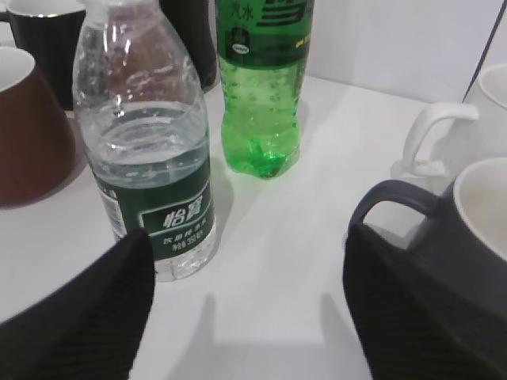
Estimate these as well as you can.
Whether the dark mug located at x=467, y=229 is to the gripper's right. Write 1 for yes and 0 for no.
1
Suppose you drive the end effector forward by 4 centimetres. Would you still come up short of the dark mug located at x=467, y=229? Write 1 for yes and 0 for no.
0
